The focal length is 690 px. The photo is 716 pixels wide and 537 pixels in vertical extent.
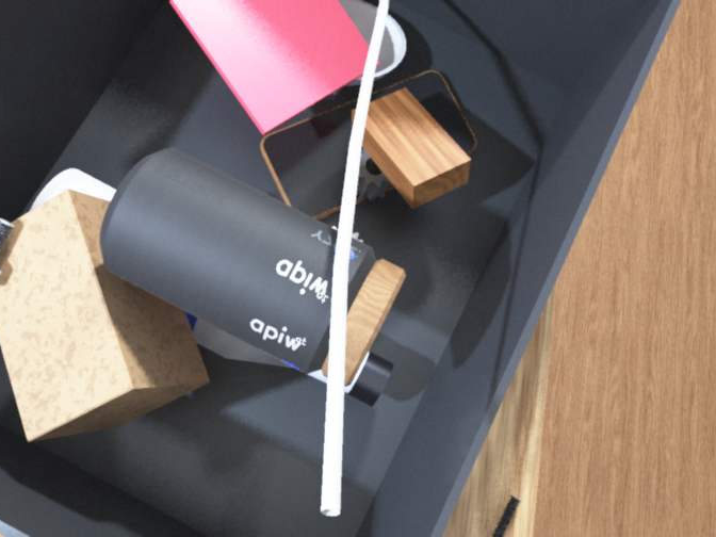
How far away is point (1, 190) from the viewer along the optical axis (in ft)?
1.370

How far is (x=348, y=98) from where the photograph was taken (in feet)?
1.632

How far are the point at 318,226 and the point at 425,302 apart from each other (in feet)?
0.591

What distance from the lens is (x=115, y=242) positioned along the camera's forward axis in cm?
29.7

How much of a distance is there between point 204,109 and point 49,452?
0.812 feet

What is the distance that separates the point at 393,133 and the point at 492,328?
0.145 metres

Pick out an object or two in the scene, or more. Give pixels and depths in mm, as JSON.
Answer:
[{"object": "bolt", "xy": [506, 517], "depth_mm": 441}, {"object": "box", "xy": [83, 327], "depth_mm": 312}, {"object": "block", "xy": [412, 148], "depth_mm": 425}, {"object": "jar", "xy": [243, 261], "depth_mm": 290}]

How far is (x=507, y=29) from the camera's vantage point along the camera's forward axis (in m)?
0.487

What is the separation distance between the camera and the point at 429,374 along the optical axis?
46.1cm

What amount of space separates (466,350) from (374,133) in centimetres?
14.6

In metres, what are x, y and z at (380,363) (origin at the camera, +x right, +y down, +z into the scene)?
(0.014, 0.058, 0.417)

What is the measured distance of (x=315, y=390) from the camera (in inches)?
17.74

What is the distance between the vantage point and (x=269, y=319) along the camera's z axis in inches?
11.52

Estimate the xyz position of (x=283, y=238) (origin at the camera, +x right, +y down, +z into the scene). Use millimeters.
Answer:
(-32, -13, 295)

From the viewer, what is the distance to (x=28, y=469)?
357 mm

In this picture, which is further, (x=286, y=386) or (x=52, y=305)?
(x=286, y=386)

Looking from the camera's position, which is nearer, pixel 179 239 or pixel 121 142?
pixel 179 239

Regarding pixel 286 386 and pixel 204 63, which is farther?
pixel 204 63
